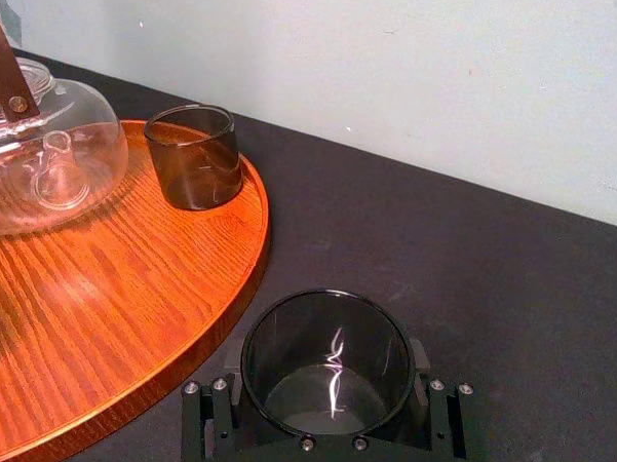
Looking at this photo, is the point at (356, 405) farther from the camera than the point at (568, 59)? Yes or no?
No
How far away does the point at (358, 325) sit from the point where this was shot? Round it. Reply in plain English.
From where the picture was taken, the point at (358, 325) is about 19 centimetres away.
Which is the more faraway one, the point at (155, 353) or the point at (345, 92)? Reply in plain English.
Measured from the camera, the farther of the point at (155, 353) and the point at (345, 92) is the point at (345, 92).
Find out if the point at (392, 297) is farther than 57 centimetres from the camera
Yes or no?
No
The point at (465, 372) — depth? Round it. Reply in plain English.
In camera coordinates, the point at (465, 372) has a depth of 21 centimetres.
